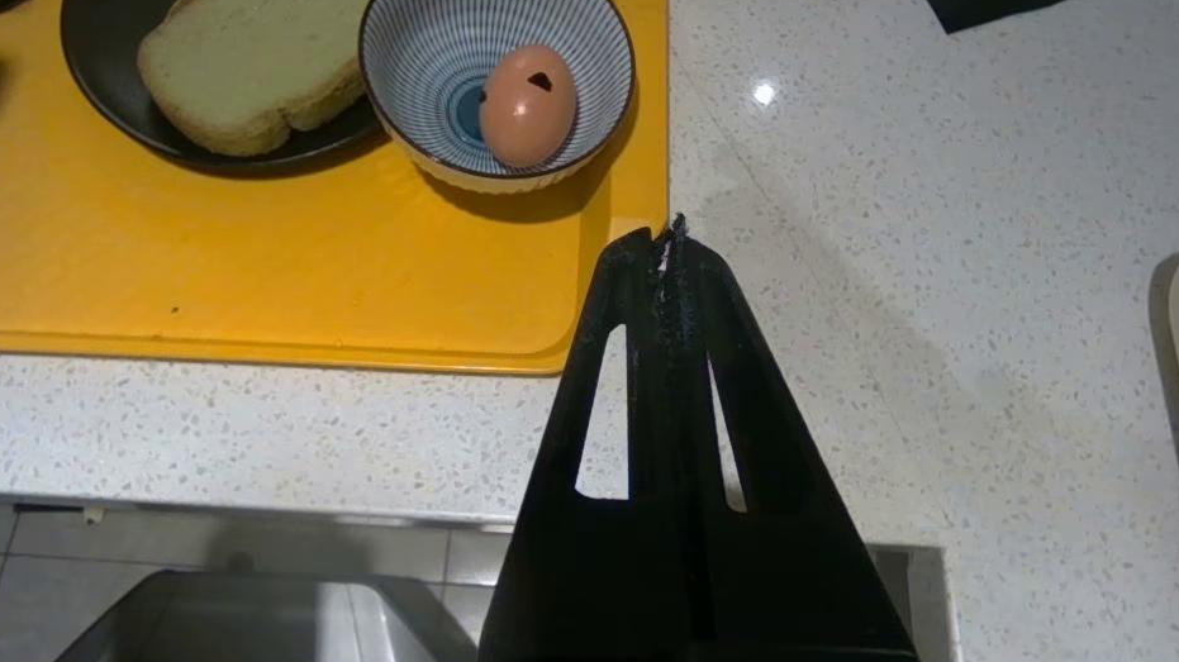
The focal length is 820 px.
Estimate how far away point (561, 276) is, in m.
0.382
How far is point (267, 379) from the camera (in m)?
0.365
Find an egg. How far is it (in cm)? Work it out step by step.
Position in the image: (528, 98)
Edges: (528, 46), (528, 166)
Apparent size = 166 - 46 = 120 px
Physical size ≈ 5.1 cm
Distance from the camera = focal length * physical size / apparent size = 820 * 5.1 / 120 = 34.9 cm
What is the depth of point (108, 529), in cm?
115.0
